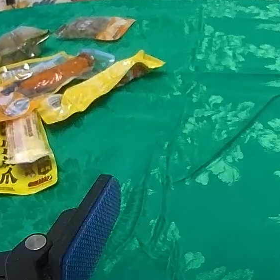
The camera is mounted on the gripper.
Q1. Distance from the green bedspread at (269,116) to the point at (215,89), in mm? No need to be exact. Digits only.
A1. 75

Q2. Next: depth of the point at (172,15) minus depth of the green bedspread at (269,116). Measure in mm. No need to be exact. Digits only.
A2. 248

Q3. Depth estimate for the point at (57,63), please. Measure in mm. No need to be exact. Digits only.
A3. 382

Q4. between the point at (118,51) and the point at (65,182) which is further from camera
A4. point at (118,51)

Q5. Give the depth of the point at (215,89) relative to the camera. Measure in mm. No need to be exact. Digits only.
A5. 340

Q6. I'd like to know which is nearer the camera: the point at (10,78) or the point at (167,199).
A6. point at (167,199)

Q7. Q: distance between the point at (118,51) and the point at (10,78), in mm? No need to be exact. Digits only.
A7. 168

